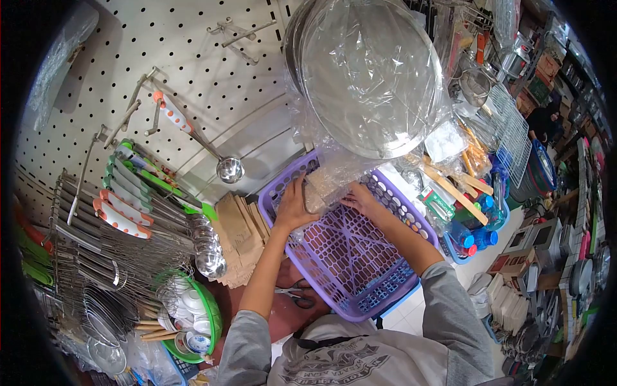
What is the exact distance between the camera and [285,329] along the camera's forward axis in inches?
20.40

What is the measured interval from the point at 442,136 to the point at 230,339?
82.9 centimetres

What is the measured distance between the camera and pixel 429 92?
0.298 metres

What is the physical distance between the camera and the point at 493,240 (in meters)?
0.476

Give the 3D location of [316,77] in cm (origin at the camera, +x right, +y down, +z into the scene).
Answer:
(0.0, -16.0, 23.7)

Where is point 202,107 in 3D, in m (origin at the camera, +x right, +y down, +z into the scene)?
(-0.185, -0.141, 0.261)

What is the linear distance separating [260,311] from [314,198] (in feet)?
1.104

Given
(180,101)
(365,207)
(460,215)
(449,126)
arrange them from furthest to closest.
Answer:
(460,215) > (449,126) > (365,207) > (180,101)

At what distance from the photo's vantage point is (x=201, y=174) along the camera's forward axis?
0.426m

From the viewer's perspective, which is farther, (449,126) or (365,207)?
(449,126)

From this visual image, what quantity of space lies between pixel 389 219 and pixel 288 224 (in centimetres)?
24.2

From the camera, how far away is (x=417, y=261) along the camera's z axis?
1.235ft

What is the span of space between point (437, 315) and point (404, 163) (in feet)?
1.615

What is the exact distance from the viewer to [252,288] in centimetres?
37.3

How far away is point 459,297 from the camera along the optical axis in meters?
0.249

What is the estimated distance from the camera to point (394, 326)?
3.504 feet

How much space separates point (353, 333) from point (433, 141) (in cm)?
62.6

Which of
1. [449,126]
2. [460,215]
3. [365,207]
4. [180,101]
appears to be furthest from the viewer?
[460,215]

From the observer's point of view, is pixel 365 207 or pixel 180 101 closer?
pixel 180 101

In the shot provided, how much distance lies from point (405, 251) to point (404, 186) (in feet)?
0.862

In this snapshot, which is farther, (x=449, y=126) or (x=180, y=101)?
(x=449, y=126)

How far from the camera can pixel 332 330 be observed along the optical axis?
16.48 inches

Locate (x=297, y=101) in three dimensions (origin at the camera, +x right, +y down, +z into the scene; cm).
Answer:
(-2.9, -13.9, 27.2)
